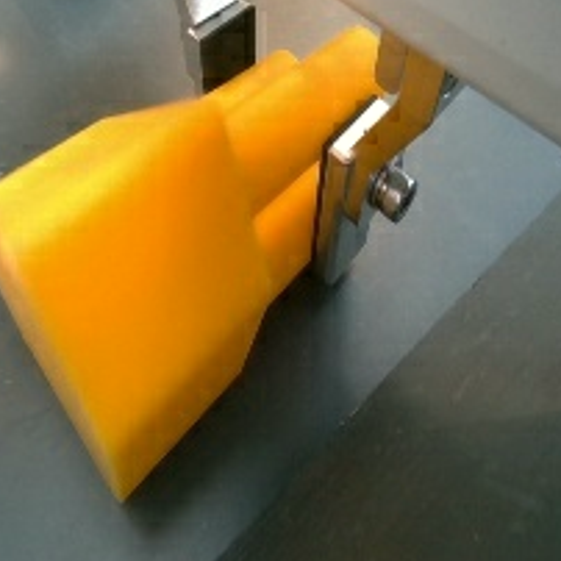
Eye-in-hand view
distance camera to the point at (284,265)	11.9 cm
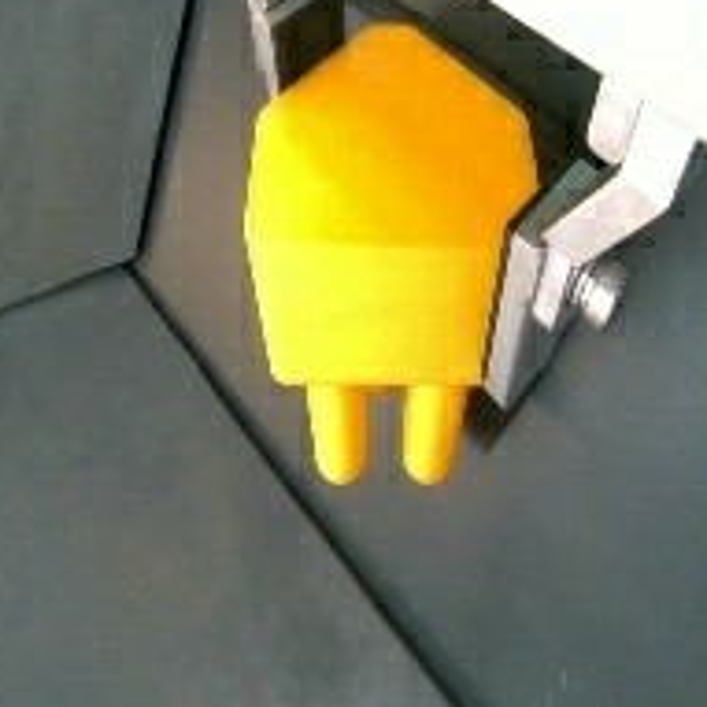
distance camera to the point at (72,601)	37.2 cm
